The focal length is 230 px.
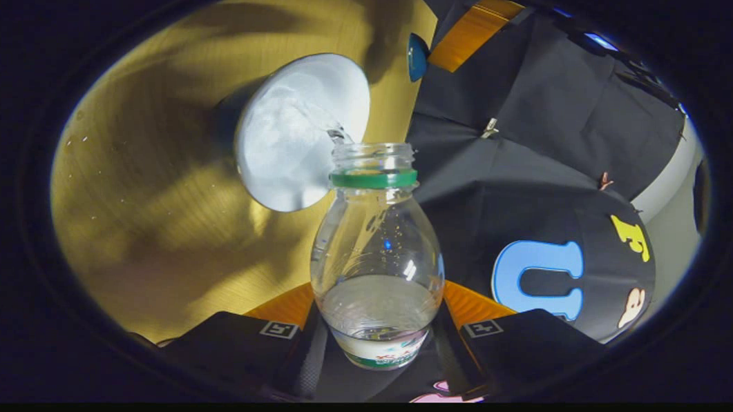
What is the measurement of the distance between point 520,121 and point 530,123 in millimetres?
30

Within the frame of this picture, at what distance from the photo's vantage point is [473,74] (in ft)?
1.86

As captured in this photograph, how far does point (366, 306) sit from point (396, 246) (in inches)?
1.39

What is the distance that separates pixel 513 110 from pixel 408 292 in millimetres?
653

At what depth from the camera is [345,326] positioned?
0.10 m

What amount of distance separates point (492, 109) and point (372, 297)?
0.66 meters

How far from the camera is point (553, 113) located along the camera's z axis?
410mm

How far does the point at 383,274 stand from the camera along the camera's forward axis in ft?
0.29

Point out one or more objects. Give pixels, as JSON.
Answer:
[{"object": "water bottle", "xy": [377, 261]}, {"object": "table", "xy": [156, 185]}, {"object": "teacup lid", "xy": [416, 57]}]

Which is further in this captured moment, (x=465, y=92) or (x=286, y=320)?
(x=465, y=92)

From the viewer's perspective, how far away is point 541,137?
0.42 metres

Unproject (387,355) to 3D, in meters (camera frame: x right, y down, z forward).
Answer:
(0.010, 0.097, 0.099)

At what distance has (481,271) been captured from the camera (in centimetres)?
42.1

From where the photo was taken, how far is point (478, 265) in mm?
432

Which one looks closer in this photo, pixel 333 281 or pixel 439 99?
pixel 333 281

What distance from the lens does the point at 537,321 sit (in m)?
0.06

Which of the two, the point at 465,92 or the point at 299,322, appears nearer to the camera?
the point at 299,322

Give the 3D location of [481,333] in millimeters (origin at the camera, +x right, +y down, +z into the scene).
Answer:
(45, 59, 66)
